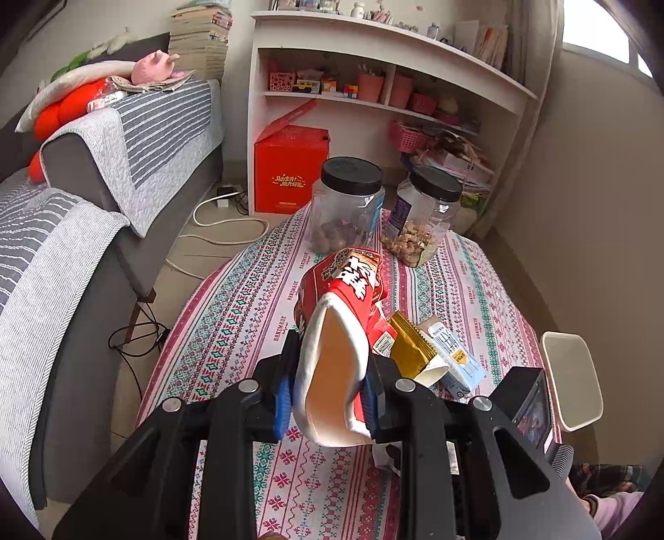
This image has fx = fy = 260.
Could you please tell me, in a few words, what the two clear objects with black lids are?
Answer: Transparent storage jars
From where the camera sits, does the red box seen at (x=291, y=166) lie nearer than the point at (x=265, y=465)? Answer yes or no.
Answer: no
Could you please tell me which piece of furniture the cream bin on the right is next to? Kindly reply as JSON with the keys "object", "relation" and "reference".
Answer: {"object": "cream bin", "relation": "next to", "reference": "table with a patterned cloth"}
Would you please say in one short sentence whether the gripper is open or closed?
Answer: The gripper is partly open, with its fingers apart on either side of a red and white packet.
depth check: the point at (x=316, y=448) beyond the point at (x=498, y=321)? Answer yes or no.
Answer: no
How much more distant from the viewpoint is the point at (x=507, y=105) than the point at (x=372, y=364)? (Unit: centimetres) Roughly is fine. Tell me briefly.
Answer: My estimate is 53 cm.
